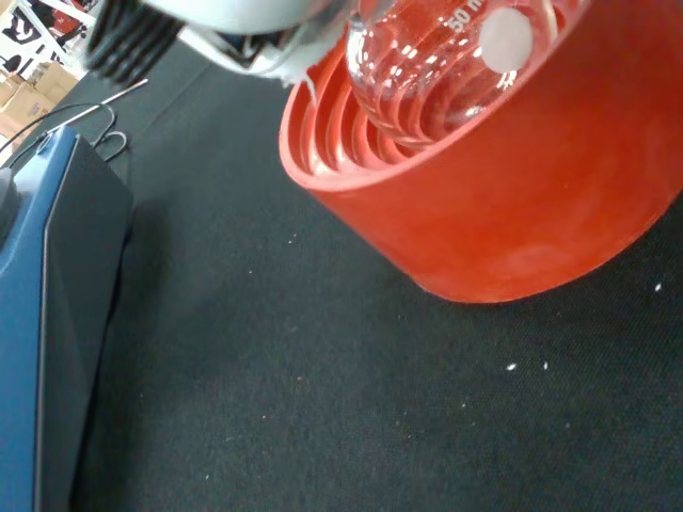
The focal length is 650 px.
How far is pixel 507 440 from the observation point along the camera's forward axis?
0.445ft

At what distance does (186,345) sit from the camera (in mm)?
249

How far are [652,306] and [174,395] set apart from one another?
16.5 cm

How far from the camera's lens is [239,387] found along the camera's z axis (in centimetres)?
21.0

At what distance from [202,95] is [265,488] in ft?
0.98

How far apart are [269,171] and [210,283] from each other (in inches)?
2.25

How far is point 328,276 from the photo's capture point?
0.21 metres

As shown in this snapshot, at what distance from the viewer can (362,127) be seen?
0.18m

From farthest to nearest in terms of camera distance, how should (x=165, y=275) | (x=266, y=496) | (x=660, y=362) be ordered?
(x=165, y=275) → (x=266, y=496) → (x=660, y=362)

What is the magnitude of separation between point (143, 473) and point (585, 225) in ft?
0.54

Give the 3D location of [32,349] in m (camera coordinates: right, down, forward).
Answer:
(-0.117, 0.035, 0.247)

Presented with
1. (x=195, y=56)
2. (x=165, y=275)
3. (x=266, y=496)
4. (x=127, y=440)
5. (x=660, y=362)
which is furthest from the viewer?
(x=195, y=56)

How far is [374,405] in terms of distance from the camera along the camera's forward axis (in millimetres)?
166

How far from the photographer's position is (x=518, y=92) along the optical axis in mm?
115

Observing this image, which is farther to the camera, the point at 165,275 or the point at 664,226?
the point at 165,275

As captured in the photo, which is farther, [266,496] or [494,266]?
[266,496]

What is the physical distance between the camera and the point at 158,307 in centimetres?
28.4

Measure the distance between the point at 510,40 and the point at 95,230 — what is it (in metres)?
0.25

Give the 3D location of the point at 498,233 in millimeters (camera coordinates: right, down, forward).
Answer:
(32, -5, 136)

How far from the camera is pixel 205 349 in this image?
23.7 centimetres

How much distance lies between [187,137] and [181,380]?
0.19 meters

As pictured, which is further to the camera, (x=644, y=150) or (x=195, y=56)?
(x=195, y=56)

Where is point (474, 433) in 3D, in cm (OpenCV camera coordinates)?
(2.8, 3.8, 14.2)
